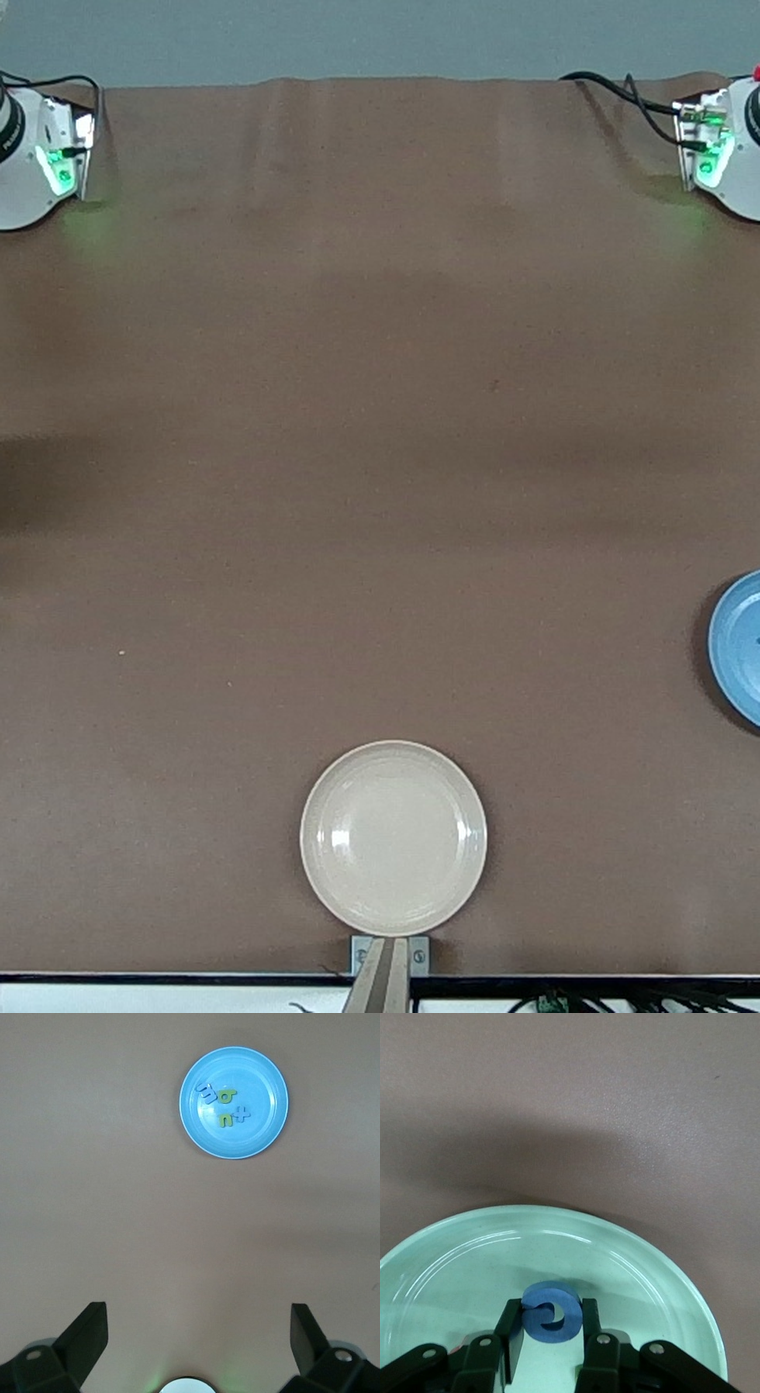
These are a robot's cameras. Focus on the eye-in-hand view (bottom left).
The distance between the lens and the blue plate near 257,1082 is 22.8 inches.
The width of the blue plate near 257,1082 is 7.9 inches.
